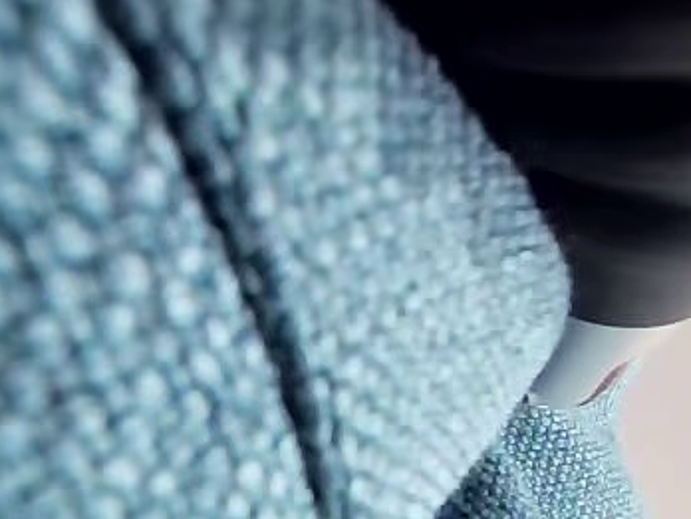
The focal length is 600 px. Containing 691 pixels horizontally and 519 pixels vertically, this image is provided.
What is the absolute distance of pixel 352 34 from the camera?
5.5cm

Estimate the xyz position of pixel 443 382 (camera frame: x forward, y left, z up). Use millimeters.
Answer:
(64, -10, -13)

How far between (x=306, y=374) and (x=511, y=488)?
4.5cm

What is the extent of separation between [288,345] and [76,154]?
2.3 centimetres

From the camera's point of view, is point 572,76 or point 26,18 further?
point 572,76

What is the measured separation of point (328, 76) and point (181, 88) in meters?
0.013

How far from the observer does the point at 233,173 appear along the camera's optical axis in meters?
0.047

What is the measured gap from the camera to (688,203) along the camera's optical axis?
0.074 metres

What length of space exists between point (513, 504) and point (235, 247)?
0.056 m

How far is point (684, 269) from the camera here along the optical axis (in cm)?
8.3

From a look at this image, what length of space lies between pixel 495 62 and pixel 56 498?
0.057 m

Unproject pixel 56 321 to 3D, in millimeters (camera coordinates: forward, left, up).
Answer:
(42, 21, -4)

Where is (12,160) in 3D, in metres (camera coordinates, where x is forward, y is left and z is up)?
(0.040, 0.023, 0.007)

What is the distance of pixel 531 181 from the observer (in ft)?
0.254

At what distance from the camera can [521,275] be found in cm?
7.2

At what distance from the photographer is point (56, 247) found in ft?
0.136

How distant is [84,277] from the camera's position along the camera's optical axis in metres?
0.043

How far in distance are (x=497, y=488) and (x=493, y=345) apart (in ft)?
0.081

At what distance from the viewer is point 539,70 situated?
6.4 cm

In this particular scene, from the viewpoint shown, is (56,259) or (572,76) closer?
(56,259)
